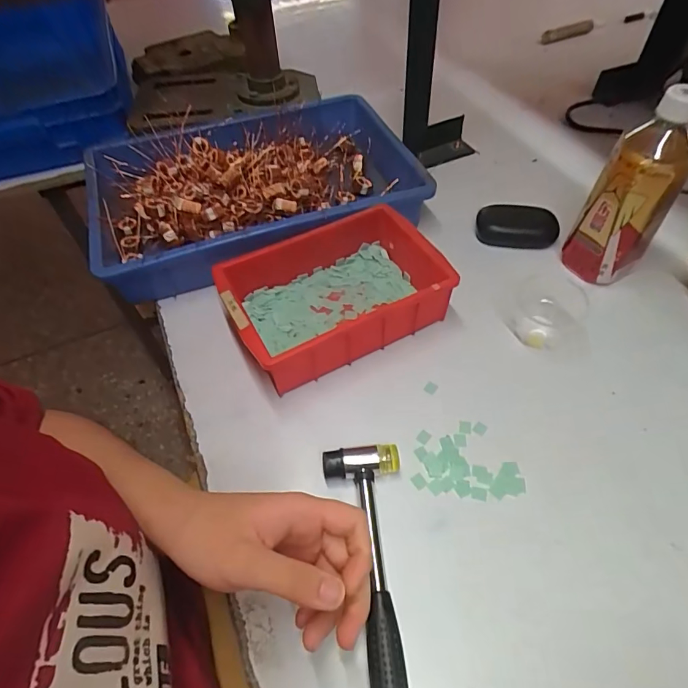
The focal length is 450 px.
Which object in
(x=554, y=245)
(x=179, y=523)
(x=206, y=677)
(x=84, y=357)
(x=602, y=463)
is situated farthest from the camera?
(x=84, y=357)

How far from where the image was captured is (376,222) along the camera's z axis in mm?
463

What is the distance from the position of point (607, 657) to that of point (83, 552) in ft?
1.051

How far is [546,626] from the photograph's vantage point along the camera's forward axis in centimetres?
30.1

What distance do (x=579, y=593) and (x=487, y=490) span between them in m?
0.088

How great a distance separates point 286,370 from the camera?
376mm

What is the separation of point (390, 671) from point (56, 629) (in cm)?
19.0

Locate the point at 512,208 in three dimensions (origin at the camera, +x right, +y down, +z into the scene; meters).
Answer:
(0.195, -0.157, 0.518)

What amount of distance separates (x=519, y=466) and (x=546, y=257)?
0.871 ft

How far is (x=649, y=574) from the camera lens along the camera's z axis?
1.044ft

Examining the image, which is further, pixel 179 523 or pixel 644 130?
pixel 644 130

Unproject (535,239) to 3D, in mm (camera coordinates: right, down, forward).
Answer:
(219, -120, 513)

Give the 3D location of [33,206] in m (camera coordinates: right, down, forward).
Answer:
(-0.818, -0.361, 1.181)

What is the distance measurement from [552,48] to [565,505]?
37.10 inches

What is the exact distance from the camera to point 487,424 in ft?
1.277

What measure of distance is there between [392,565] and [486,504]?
87 mm

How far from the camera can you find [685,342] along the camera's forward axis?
437 millimetres

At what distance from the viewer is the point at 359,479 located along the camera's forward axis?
35.2 cm

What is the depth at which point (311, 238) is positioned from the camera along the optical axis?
456 mm

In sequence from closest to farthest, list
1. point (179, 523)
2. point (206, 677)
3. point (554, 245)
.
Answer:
point (179, 523), point (206, 677), point (554, 245)

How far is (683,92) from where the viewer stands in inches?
14.15

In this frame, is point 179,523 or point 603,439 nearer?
point 179,523
